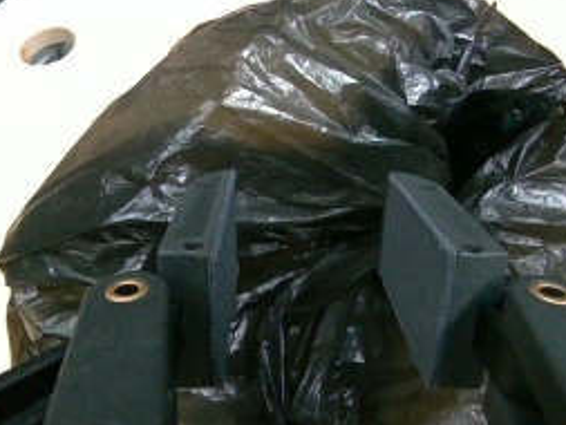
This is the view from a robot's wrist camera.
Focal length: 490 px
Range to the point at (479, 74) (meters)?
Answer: 0.157
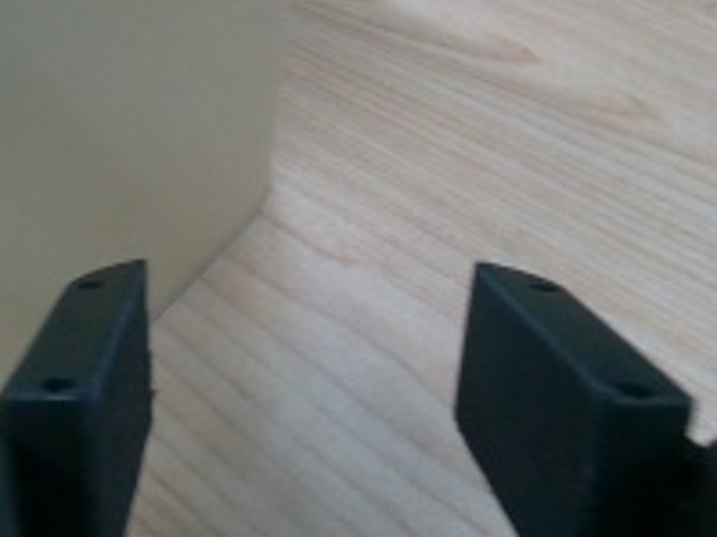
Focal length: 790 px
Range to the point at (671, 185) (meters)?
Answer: 0.220
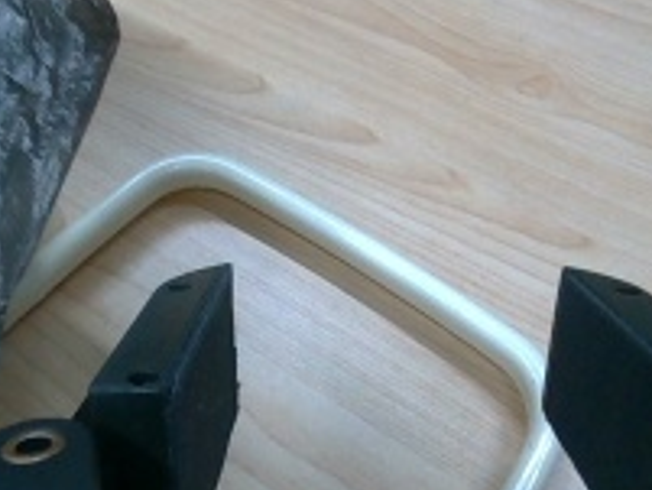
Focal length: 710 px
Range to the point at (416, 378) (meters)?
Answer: 0.210
